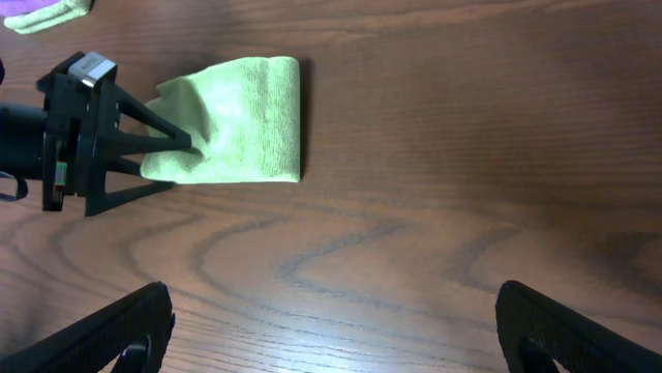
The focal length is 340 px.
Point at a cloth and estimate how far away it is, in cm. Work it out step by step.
Position in the image: (231, 104)
Opposite edges: (219, 65), (221, 183)
Apparent span = sqrt((221 - 219)^2 + (183 - 65)^2) = 118 px
Real span ≈ 10.7 cm
Depth = focal length * real span / apparent span = 340 * 10.7 / 118 = 30.8 cm
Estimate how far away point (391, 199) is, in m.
0.272
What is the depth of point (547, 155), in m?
0.242
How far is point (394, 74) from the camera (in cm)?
29.9
